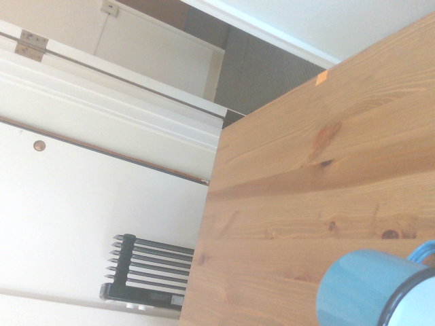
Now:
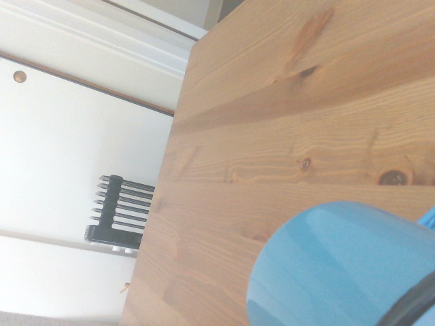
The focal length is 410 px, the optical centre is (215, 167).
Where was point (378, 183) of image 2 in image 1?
[382, 237]
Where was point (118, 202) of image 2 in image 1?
[131, 259]
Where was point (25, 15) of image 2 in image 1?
[54, 94]
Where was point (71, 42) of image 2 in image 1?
[87, 113]
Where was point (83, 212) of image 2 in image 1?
[97, 270]
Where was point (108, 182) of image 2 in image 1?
[122, 241]
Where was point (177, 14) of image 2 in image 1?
[180, 83]
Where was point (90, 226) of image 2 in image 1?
[106, 284]
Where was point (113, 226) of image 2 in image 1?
[127, 283]
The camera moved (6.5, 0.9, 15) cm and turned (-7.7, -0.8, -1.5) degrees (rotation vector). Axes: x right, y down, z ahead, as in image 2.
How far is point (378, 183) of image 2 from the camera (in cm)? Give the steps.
Match in image 1: (382, 237)
Lens distortion: small
Corrected for the turn = (382, 237) rotated by (7.7, 0.8, 1.5) degrees = (385, 186)
Shift in x = 385 − 378 = 7 px, too small to triangulate
Depth by eye ≈ 22.6 cm
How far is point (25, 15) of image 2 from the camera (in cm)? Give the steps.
Match in image 1: (54, 94)
Lens distortion: small
Corrected for the turn = (54, 94) rotated by (7.7, 0.8, 1.5) degrees = (58, 32)
Shift in x = 58 − 25 = 33 px
Pixels from centre = 58 − 215 = -157 px
Depth = (focal length × move right − pixels from centre × move ahead) ÷ shift = (410 × 6.5 − (-157) × 15) ÷ 33 = (2665 − (-2355)) ÷ 33 = 5020 ÷ 33 = 152.1 cm
